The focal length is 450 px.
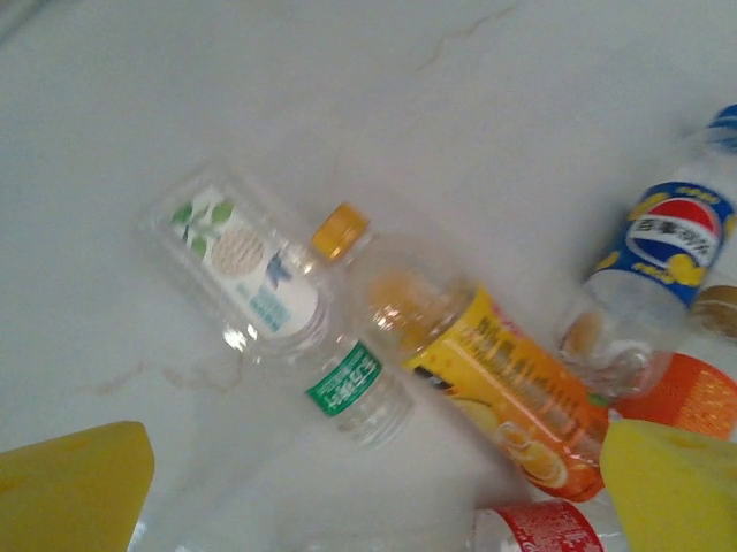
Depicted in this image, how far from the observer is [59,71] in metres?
0.249

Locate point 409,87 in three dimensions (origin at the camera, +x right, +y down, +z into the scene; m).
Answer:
(0.027, -0.124, 0.300)

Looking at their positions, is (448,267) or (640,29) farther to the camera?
(640,29)

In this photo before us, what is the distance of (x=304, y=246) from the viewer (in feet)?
0.877

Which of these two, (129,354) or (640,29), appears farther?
(640,29)

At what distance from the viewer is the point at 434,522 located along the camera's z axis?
264 millimetres

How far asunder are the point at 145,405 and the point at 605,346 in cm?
25.5

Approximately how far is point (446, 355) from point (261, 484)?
124 millimetres

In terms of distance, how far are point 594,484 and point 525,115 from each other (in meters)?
0.238

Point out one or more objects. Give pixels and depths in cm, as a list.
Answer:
- orange bottle [495, 381]: 22.7 cm

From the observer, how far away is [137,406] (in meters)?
0.237

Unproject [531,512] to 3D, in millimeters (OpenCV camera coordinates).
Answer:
(88, 128, 243)

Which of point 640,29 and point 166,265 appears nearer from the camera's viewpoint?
point 166,265

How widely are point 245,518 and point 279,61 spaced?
26.7 centimetres

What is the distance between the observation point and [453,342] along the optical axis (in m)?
0.223

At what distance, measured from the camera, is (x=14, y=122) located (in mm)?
241

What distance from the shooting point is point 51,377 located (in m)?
0.230

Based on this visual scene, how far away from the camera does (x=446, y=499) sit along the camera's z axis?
0.878ft
